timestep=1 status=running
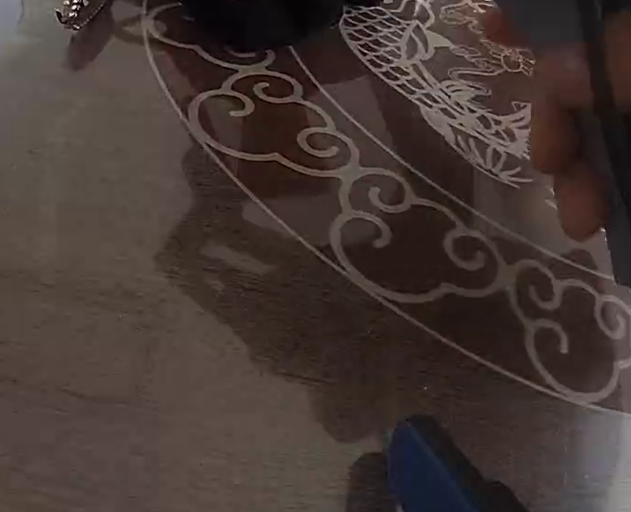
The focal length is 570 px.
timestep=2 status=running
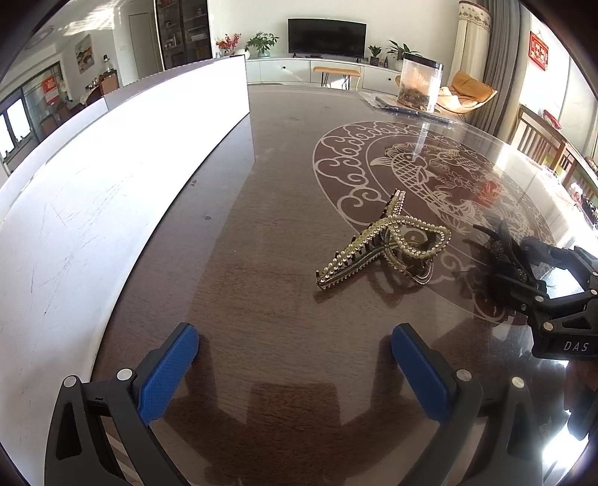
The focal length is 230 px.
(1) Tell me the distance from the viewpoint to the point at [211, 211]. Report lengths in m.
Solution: 0.18 m.
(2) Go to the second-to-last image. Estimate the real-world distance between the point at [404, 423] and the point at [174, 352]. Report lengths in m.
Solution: 0.06 m.
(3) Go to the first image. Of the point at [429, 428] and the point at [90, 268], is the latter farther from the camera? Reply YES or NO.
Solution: YES.
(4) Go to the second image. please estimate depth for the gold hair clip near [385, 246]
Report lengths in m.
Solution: 0.13 m.
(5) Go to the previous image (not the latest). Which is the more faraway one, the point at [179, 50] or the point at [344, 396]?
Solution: The point at [179, 50].
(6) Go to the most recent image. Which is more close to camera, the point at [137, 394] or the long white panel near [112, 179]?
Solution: The point at [137, 394].
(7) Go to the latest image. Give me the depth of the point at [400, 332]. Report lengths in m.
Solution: 0.10 m.
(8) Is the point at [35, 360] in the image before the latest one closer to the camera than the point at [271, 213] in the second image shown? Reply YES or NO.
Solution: YES.
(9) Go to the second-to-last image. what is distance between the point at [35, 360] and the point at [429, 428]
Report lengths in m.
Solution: 0.09 m.
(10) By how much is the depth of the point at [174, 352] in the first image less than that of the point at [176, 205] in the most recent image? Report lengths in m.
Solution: 0.05 m.
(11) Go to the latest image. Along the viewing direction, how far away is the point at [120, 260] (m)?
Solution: 0.13 m.
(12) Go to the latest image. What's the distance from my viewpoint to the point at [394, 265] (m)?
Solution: 0.14 m.
